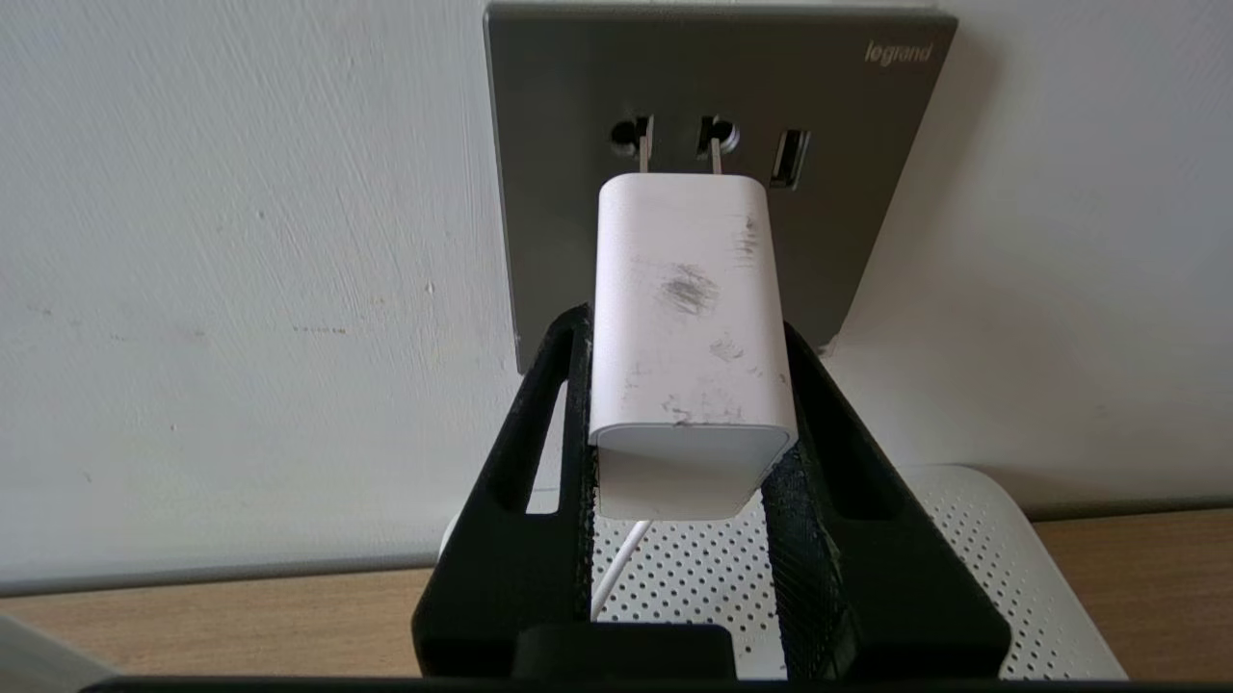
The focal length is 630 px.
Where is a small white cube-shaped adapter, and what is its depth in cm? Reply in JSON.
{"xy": [691, 381], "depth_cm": 8.0}
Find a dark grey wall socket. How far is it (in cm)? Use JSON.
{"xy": [811, 78], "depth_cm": 11.9}
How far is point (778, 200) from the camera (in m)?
0.137
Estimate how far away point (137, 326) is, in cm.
15.9
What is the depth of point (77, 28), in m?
0.115
